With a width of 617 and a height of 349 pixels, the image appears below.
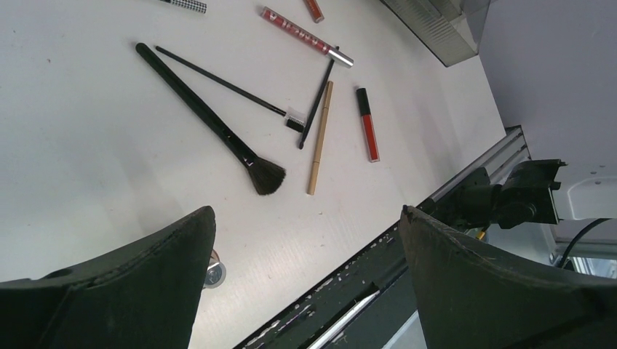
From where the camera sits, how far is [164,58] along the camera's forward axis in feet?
0.993

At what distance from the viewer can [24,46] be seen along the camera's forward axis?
24.6 cm

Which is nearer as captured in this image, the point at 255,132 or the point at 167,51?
the point at 167,51

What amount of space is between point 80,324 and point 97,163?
244mm

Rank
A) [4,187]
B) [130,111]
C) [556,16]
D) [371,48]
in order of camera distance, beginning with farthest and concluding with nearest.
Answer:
[556,16] → [371,48] → [130,111] → [4,187]

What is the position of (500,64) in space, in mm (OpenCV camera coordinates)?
(420, -245, 681)

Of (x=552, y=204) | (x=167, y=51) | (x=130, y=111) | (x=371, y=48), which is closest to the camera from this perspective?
(x=130, y=111)

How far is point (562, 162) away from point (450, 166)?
0.156 metres

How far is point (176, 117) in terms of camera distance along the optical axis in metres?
0.302

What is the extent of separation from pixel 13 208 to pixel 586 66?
0.847 meters

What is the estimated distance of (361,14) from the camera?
0.466 metres

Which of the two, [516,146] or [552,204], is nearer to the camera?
[552,204]

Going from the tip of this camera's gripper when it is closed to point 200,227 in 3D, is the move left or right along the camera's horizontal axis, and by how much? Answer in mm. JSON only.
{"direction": "left", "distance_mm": 44}

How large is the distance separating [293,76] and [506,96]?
0.561m

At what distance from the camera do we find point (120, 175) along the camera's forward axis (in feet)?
0.887

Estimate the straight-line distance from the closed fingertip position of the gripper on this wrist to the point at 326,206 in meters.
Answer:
0.237

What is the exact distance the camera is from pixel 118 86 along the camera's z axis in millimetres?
278

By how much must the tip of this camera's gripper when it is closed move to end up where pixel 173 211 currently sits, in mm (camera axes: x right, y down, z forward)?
(-125, 16, 140)

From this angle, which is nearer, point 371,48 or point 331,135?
point 331,135

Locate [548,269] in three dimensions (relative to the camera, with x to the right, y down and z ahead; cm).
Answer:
(5.7, 2.2, 7.4)

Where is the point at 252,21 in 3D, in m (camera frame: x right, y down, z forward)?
(-0.068, -0.180, 0.362)

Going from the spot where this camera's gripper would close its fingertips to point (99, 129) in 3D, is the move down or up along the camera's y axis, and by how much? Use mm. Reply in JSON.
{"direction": "up", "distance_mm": 58}

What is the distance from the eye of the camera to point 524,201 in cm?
41.7

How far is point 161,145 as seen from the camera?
0.292 metres

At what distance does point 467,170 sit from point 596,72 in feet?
0.999

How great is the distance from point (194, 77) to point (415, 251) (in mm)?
281

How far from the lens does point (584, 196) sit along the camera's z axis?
0.376m
